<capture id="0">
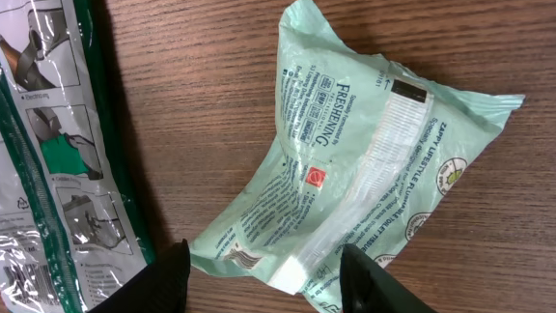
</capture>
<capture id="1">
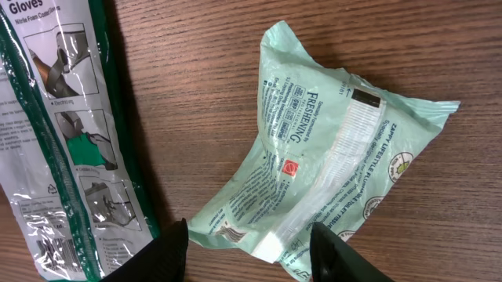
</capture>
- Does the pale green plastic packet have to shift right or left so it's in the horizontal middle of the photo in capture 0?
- Left.
